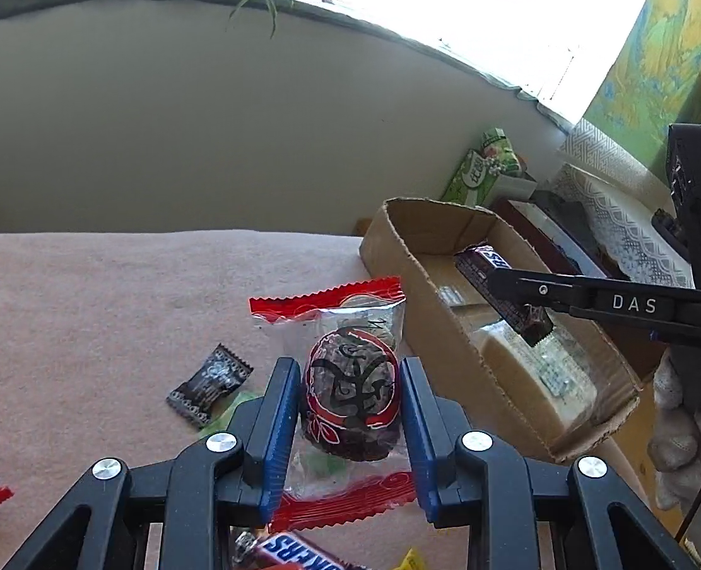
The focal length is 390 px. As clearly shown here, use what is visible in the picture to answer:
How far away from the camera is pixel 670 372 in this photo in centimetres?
14.7

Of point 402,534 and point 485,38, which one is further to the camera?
point 485,38

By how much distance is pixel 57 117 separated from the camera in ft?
1.490

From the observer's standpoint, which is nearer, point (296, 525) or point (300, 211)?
point (296, 525)

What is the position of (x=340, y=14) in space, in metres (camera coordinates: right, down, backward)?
(-0.017, -0.461, -0.548)

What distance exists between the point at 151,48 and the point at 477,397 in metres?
0.625

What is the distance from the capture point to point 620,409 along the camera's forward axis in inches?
10.83

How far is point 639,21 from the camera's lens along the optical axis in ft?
2.315

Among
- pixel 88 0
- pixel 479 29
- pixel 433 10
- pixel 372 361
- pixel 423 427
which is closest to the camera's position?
pixel 423 427

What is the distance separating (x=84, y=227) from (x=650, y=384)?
5.084 ft

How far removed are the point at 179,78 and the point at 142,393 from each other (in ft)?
1.737

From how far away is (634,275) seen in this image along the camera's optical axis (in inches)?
36.53

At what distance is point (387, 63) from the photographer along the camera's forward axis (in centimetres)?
65.3

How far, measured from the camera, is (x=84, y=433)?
165 millimetres

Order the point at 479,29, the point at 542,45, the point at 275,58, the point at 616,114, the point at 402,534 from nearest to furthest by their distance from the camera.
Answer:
1. the point at 402,534
2. the point at 275,58
3. the point at 616,114
4. the point at 479,29
5. the point at 542,45

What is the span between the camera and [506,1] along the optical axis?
1.341 meters

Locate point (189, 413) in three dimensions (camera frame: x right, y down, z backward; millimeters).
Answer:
(-92, 75, -202)

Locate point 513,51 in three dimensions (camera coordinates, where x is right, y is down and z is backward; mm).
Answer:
(825, -1167, -1574)

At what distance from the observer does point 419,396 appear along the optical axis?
9.9cm

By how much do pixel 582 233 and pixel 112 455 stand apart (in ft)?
3.966

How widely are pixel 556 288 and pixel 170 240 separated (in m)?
0.282

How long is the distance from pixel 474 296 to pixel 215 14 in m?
0.550

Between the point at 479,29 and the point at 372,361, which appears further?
the point at 479,29
